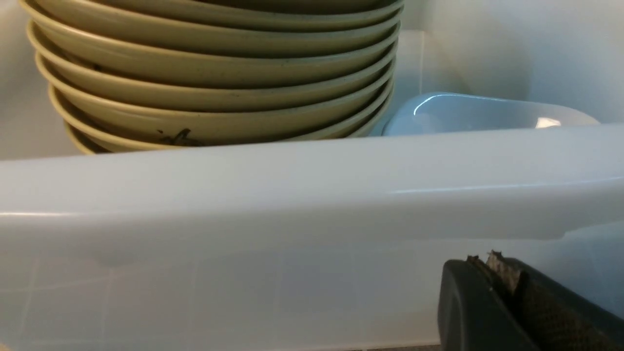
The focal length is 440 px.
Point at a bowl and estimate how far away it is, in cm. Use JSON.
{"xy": [113, 22], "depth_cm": 18.6}
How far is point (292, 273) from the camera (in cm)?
14.5
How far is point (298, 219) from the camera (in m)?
0.13
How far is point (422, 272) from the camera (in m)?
0.15
